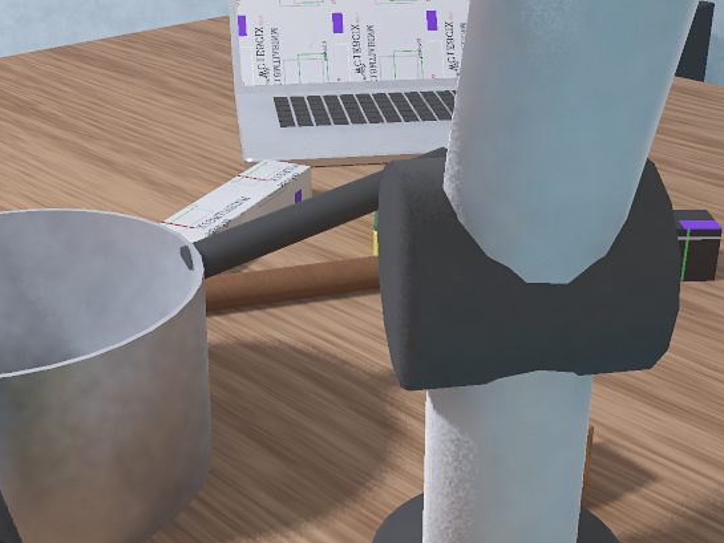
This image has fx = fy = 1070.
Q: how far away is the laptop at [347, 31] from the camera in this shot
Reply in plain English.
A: The photo places the laptop at [347, 31] at a depth of 1.257 m.
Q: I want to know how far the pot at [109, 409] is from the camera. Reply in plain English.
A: Relative to the camera, the pot at [109, 409] sits at a depth of 0.499 m.
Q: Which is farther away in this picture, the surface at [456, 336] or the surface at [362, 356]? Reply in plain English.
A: Comparing the surface at [456, 336] with the surface at [362, 356], the object at greater depth is the surface at [362, 356].
